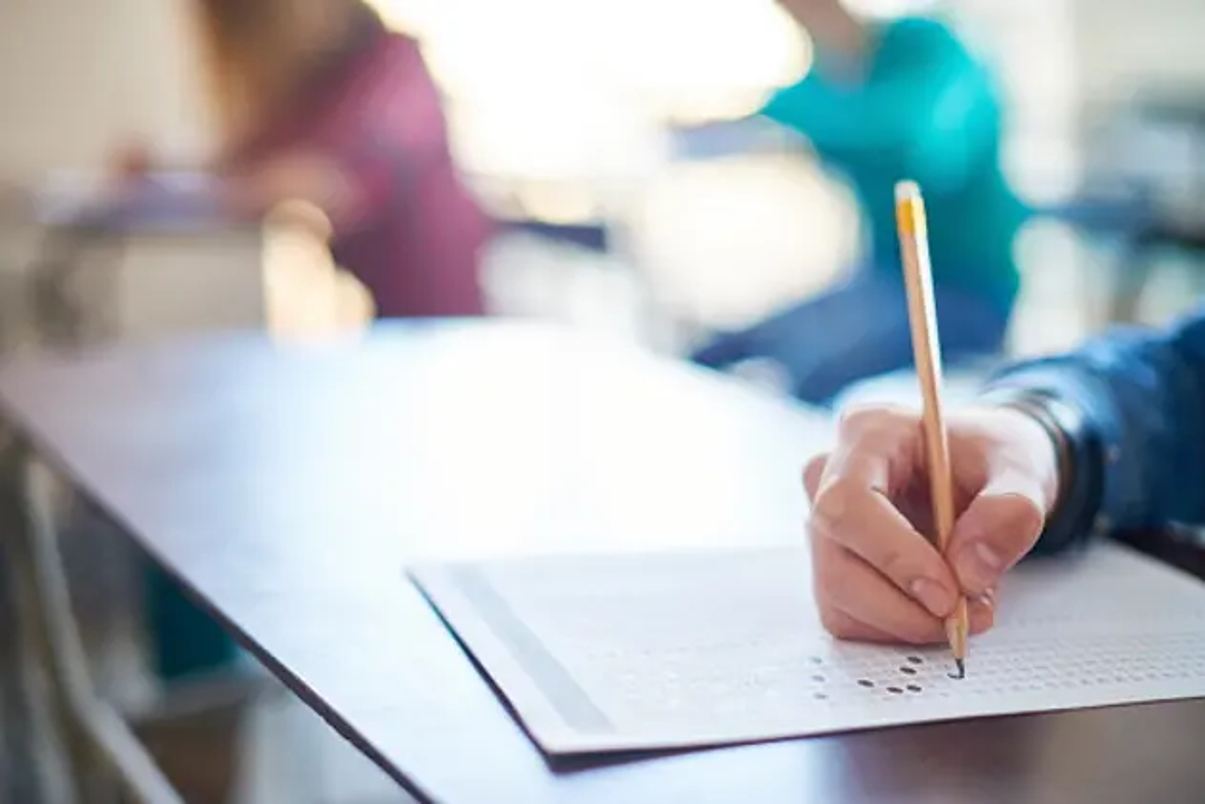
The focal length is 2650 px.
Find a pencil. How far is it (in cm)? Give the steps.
Pixel: (930, 384)
Edge pixels: (908, 182), (961, 675)
Span in the image = sqrt((961 - 908)^2 + (675 - 182)^2) = 496 px
True span: about 17.5 cm
Depth = focal length * true span / span in the image = 2650 * 17.5 / 496 = 93.5 cm
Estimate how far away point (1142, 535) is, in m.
1.135
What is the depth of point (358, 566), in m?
1.067
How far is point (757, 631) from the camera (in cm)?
95.3
